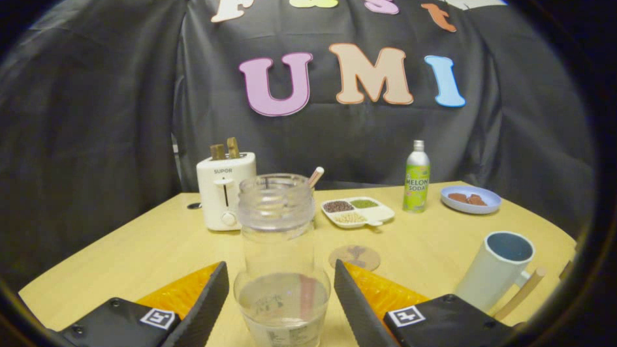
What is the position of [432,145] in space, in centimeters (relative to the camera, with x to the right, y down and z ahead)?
(53.2, -13.9, 79.8)

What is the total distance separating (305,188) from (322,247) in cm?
28.0

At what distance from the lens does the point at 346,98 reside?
773mm

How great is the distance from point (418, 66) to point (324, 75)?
447 mm

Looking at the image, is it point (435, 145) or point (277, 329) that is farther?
point (435, 145)

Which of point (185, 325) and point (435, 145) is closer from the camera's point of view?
point (185, 325)

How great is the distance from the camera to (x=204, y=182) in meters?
0.375

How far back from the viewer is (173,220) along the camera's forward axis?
44.8cm

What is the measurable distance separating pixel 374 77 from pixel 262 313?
90.1 centimetres

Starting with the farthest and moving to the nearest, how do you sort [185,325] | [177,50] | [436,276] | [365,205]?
[177,50]
[365,205]
[436,276]
[185,325]

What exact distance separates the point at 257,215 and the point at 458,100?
1072mm

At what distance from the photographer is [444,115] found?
77.3 centimetres

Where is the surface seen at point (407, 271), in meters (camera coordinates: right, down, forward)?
(0.151, 0.161, 0.260)

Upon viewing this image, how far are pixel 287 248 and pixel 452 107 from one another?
1.025 meters

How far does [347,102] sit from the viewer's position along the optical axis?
2.544 feet

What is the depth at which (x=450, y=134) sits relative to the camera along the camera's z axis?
78.4 centimetres

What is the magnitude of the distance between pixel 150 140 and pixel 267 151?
44.2cm

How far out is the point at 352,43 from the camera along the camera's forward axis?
2.390 ft

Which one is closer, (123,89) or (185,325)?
(185,325)

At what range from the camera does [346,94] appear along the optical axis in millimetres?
769

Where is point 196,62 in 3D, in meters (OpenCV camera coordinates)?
(-0.465, -0.566, 0.715)

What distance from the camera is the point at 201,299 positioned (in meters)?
0.079

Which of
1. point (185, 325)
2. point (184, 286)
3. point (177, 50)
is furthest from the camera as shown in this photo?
point (177, 50)
